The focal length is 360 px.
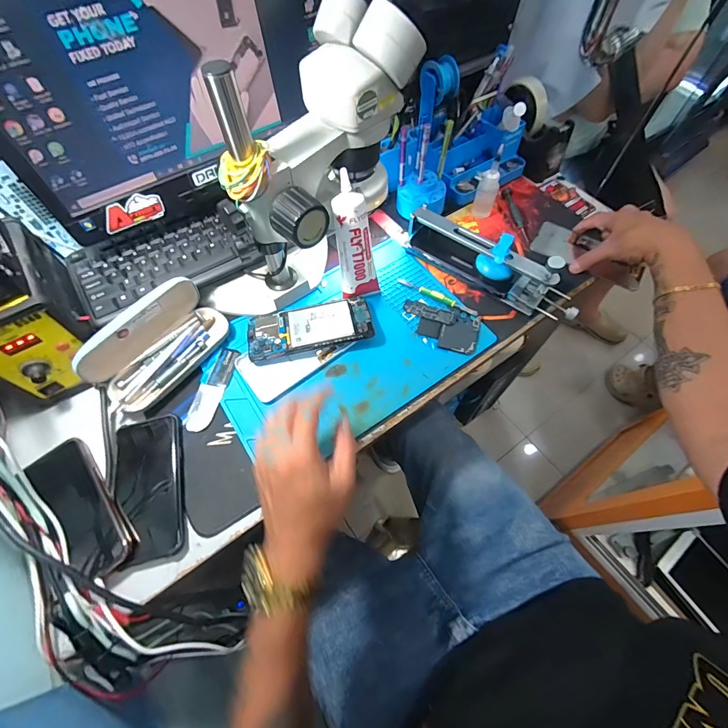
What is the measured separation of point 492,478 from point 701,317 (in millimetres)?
316

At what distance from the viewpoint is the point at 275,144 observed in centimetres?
38.9

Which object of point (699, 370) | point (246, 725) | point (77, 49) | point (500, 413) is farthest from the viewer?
point (500, 413)

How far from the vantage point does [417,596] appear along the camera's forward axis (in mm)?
479

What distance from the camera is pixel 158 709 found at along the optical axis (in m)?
0.409

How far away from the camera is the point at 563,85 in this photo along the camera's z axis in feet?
2.023

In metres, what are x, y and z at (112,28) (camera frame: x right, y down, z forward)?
(-0.227, -0.303, 0.330)

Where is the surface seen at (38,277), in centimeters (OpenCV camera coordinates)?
(-33.8, -9.0, 37.9)

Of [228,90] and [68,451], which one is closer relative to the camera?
[228,90]

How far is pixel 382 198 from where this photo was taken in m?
0.467

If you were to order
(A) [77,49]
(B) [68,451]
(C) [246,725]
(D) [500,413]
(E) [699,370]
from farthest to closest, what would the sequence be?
(D) [500,413] → (B) [68,451] → (E) [699,370] → (A) [77,49] → (C) [246,725]

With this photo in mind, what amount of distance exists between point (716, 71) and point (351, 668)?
7.459 feet

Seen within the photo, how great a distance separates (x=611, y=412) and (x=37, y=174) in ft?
4.800

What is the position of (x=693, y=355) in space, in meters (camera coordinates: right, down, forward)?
(0.339, -0.008, 0.375)

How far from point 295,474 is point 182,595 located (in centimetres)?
33.9

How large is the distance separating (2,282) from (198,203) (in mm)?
255

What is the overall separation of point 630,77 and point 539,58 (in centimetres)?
18.1

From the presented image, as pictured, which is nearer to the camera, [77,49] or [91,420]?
[77,49]

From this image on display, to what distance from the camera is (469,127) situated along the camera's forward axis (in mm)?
593

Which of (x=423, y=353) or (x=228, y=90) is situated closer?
(x=228, y=90)

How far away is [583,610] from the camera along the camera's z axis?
0.392 metres

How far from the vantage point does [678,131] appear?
1329 mm

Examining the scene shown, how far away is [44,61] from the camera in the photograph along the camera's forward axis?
0.320 meters
